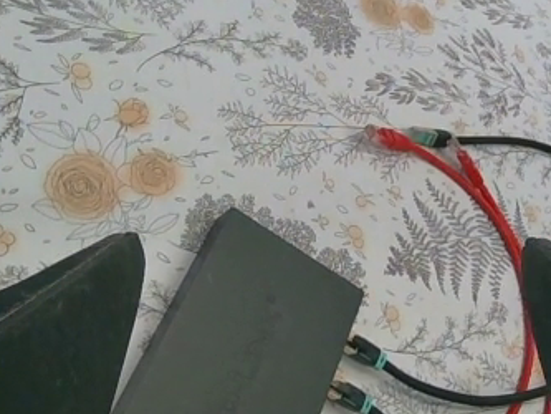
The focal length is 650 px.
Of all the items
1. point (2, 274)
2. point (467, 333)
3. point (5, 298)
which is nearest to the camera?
point (5, 298)

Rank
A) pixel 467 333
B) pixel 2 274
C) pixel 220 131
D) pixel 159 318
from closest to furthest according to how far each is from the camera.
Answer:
pixel 2 274
pixel 159 318
pixel 220 131
pixel 467 333

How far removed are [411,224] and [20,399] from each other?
1.290ft

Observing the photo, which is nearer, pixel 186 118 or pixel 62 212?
pixel 62 212

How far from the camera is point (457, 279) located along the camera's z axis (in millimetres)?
472

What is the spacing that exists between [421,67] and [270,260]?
0.784 feet

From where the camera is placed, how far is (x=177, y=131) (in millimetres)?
407

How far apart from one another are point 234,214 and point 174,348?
0.082 m

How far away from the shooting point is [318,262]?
0.393 m

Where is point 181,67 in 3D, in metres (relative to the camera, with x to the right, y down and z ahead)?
(-0.060, -0.090, 0.421)

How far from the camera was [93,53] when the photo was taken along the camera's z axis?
0.397 m

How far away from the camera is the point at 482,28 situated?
0.577m

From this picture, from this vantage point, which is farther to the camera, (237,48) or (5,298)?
(237,48)

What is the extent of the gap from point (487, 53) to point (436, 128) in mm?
117

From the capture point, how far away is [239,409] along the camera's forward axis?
1.135 ft

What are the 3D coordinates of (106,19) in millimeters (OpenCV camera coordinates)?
(-104, -117, 408)

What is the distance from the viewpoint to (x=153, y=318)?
0.366 meters

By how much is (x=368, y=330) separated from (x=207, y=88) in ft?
0.620

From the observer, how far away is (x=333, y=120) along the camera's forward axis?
0.465 metres

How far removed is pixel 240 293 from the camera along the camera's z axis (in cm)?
36.6

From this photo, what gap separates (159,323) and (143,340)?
1.3 cm

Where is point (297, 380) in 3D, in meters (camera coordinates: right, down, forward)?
(0.013, 0.095, 0.365)

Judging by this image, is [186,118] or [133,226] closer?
[133,226]
